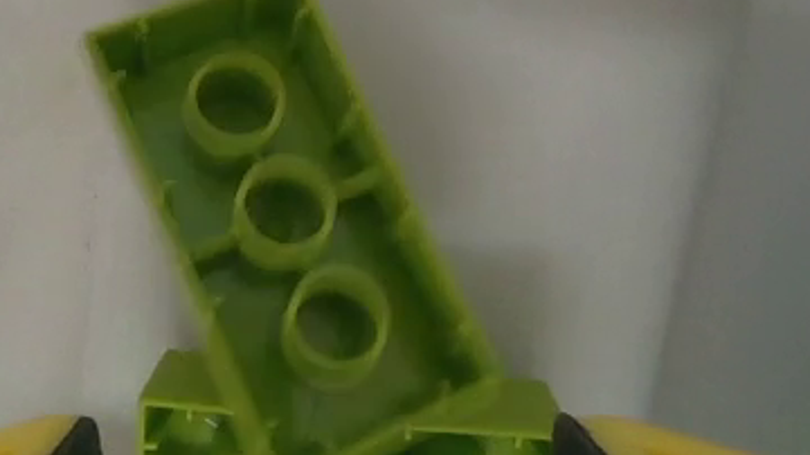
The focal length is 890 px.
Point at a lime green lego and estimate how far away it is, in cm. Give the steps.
Location: (340, 329)
Opposite edges: (183, 272), (406, 190)
Size in pixels = sqrt((406 - 183)^2 + (272 - 190)^2) = 238 px
Actual size ≈ 3.2 cm
Distance from the camera = focal length * actual size / size in pixels = 890 * 3.2 / 238 = 12.0 cm
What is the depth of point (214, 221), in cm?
12.2
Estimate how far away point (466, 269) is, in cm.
14.8
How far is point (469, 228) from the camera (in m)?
0.147
